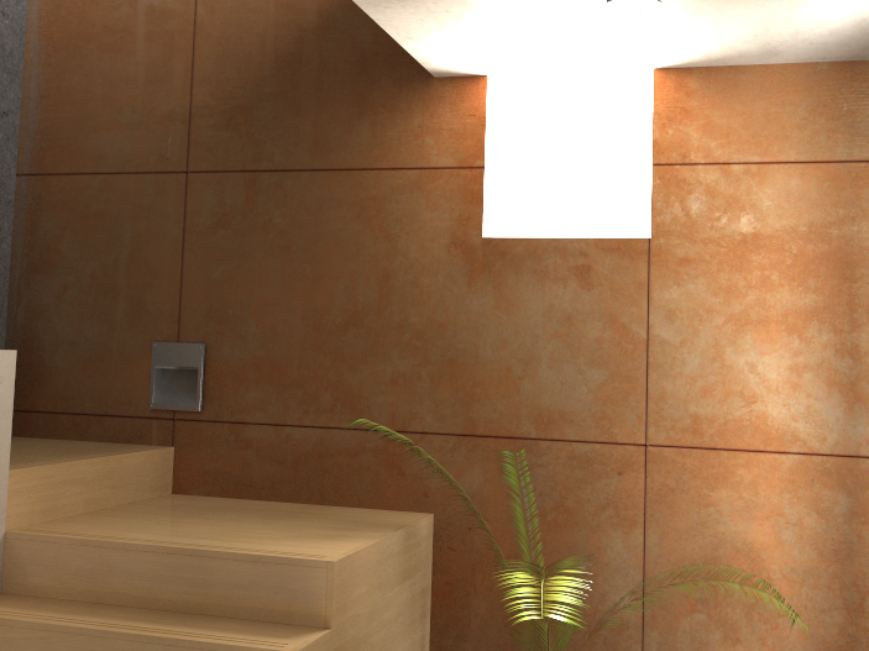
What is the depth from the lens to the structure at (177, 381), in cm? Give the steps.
Edges: (177, 342), (177, 410)
True size parallel to the image plane ≈ 26.8 cm
Apparent size = 410 - 342 = 68 px
Focal length ≈ 1100 px
Distance = focal length * true size / apparent size = 1100 * 26.8 / 68 = 433.5 cm
